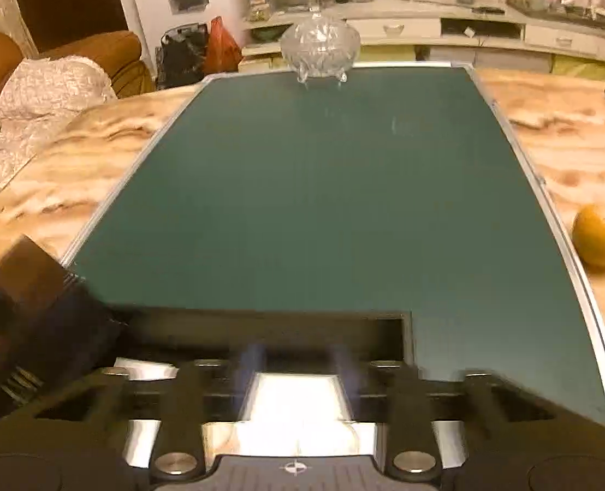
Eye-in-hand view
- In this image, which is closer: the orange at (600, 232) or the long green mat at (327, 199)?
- The orange.
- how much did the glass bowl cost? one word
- Unknown
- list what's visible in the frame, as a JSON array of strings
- ["green board with light metallic edging", "glass bowl with lid", "round orange fruit", "marbled tabletop", "black gripper", "dark rectangular frame or box", "brown and black object at left edge", "brown sofa with light cover", "black bag", "red bag", "white cabinet with drawers"]
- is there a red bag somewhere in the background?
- yes, next to the black bag
